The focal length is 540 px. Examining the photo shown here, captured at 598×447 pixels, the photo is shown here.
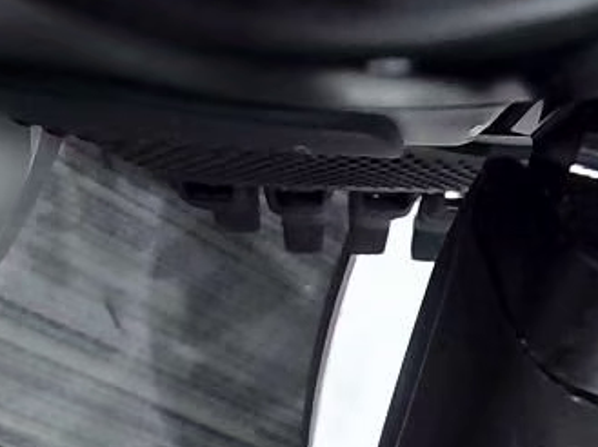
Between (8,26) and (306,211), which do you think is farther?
(306,211)

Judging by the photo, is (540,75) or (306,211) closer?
(540,75)

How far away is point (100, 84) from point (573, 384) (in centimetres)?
5.5

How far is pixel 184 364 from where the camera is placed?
632mm

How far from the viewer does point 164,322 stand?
0.625 meters

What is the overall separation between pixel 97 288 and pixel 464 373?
24.10 inches

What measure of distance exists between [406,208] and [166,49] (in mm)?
81

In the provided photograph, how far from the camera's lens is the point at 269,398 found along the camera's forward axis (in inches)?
25.67

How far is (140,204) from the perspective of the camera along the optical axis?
61.8 cm

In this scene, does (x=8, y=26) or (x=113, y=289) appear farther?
(x=113, y=289)

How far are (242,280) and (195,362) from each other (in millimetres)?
111

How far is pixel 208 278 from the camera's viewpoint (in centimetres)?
63.0

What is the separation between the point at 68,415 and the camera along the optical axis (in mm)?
616

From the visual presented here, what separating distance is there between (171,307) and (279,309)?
12.0 cm

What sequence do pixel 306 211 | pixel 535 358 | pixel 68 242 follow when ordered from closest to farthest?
pixel 535 358 < pixel 306 211 < pixel 68 242

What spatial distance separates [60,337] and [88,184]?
16.6 centimetres

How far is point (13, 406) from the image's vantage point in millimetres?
608

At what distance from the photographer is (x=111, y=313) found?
61.7 centimetres

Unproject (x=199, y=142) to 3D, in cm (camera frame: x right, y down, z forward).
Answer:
(-1.2, -0.9, 7.0)

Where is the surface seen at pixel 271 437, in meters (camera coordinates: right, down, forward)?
(-0.037, 0.267, 0.656)

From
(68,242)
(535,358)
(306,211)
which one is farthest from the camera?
(68,242)

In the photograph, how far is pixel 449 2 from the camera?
48 millimetres

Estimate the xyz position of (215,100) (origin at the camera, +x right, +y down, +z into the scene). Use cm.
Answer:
(-0.8, -1.2, 6.0)
